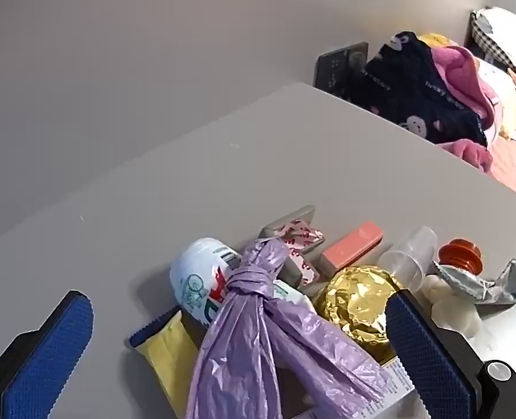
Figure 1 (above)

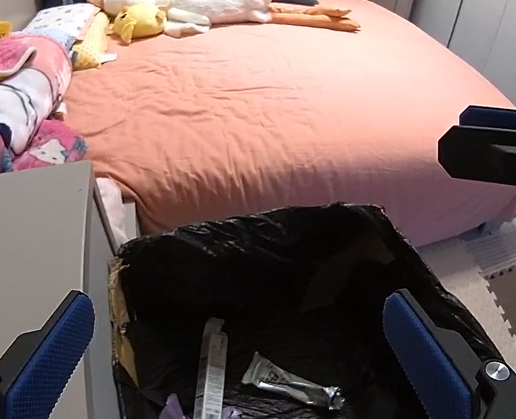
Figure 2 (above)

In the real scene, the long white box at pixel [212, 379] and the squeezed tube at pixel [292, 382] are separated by 0.111 m, point to point.
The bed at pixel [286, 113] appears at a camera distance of 0.923 m.
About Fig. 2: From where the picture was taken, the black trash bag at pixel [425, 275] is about 0.353 m away.
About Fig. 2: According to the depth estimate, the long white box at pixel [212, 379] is 0.440 m from the camera.
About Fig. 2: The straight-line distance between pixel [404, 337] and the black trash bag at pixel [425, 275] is 0.294 m.
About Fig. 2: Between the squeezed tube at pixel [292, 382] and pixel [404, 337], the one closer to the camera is pixel [404, 337].
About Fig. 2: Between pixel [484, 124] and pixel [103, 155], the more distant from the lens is pixel [103, 155].
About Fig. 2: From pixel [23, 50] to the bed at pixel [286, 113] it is 0.672 m.
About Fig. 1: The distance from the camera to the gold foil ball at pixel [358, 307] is 0.239 m.
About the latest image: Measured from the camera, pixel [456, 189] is 1.017 m away.
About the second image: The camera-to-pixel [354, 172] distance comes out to 0.854 m.
